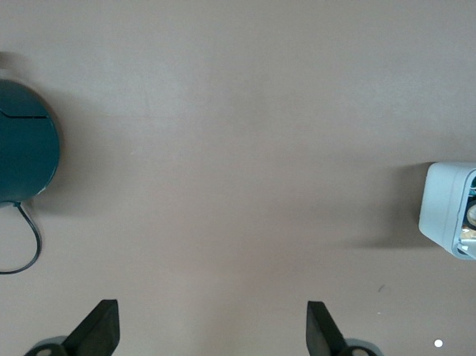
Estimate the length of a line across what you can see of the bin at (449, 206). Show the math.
Physical size: about 15.6 cm
Opposite edges: (456, 162), (456, 257)
Apparent size = 257 - 162 = 95 px
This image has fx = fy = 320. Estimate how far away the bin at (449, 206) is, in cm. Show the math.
Depth = focal length * physical size / apparent size = 320 * 15.6 / 95 = 52.5 cm
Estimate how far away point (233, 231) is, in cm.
64.2
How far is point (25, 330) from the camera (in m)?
0.723
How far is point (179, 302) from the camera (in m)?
0.687
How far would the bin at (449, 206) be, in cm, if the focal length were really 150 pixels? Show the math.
Depth = focal length * physical size / apparent size = 150 * 15.6 / 95 = 24.6 cm
